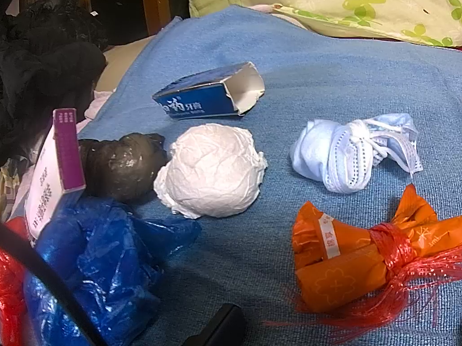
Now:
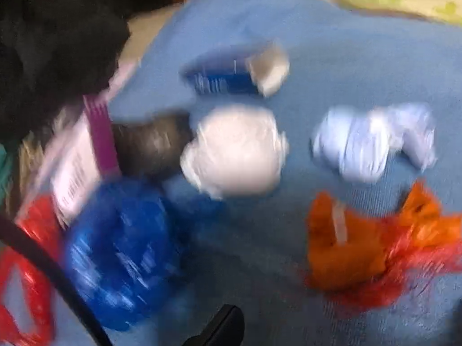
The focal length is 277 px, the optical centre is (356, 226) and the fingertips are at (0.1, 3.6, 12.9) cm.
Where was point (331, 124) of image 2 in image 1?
[310, 136]
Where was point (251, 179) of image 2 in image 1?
[229, 196]
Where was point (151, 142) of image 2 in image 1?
[124, 163]
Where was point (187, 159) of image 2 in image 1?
[161, 181]
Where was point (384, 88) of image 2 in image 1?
[361, 105]
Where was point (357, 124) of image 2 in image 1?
[338, 134]
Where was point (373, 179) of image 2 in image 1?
[359, 190]
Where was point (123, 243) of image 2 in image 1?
[90, 266]
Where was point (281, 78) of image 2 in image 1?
[257, 100]
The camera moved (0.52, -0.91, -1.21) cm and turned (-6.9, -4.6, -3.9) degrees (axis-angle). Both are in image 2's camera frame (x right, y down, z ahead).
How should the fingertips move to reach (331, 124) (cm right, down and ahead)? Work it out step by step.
Match in image 1: (310, 136)
Lens distortion: small
With the camera's turn undone = (310, 136) rotated by (6.9, 4.6, 3.9) degrees = (339, 96)
Parallax in y = 96 - 124 = -28 px
Pixels from centre = 96 - 226 = -130 px
Depth = (focal length · move down - pixels from centre · move ahead) / parallax = (277 · (-0.91) - (-130) · (-1.21)) / (-28) = (-252.07 - 157.3) / (-28) = -409.37 / (-28) = 14.6 cm
Right of the camera ≈ -1.4 cm
Down from the camera ≈ -5.6 cm
Offset = (right, down, depth) - fingertips = (-1.4, -5.6, 14.6) - (0.1, 3.6, 12.9) = (-1.5, -9.2, 1.7) cm
Is that point where the fingertips would close? no
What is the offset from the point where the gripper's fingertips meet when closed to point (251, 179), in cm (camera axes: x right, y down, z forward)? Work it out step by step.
Match in image 1: (229, 196)
Lens distortion: noticeable, but triangulation still works here
With the camera's turn undone = (229, 196) rotated by (6.9, 4.6, 3.9) degrees = (256, 155)
Parallax in y = 155 - 179 = -24 px
Pixels from centre = 155 - 226 = -71 px
Depth = (focal length · move down - pixels from centre · move ahead) / parallax = (277 · (-0.91) - (-71) · (-1.21)) / (-24) = (-252.07 - 85.91) / (-24) = -337.98 / (-24) = 14.1 cm
Right of the camera ≈ -5.7 cm
Down from the camera ≈ -2.5 cm
Offset = (right, down, depth) - fingertips = (-5.7, -2.5, 14.1) - (0.1, 3.6, 12.9) = (-5.8, -6.1, 1.2) cm
Is that point where the fingertips would close? no
